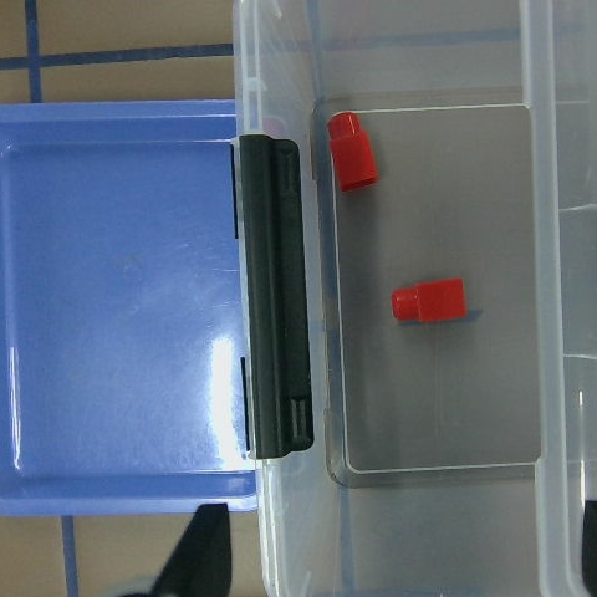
What planar nudge makes the fingers point straight at the red block near (429, 301) (cm)? Round it. Use a full sentence. The sideways and vertical offset from the gripper's axis to the red block near (429, 301) is 4 cm right and 3 cm up.
Is the red block near (429, 301) still farther away than 13 cm along the line the tool tip is pointing? Return a boolean. True
